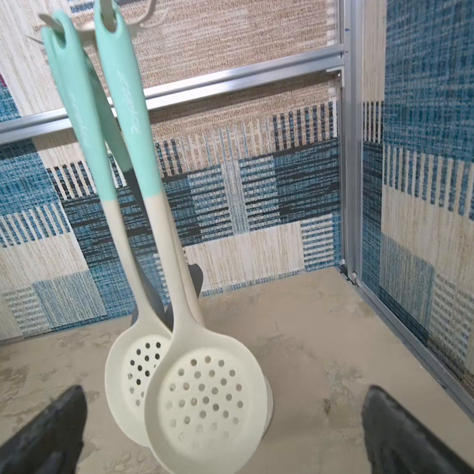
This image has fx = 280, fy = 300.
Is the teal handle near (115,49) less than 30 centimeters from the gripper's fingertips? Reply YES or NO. YES
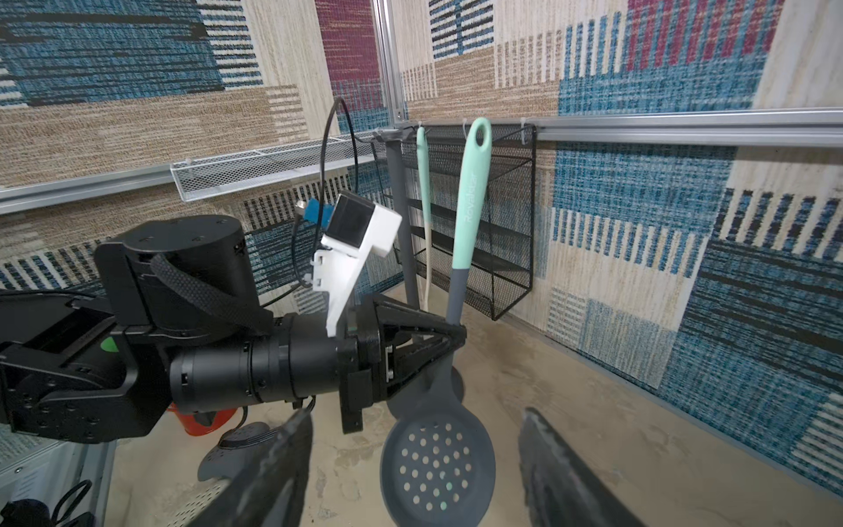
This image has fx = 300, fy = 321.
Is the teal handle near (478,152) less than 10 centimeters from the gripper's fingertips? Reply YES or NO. NO
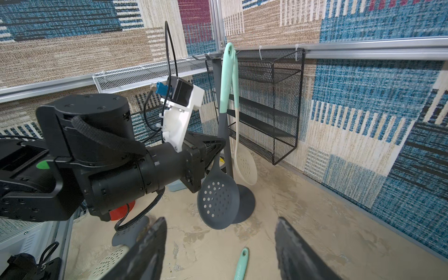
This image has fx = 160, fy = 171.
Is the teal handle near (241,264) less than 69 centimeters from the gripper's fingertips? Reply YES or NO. YES
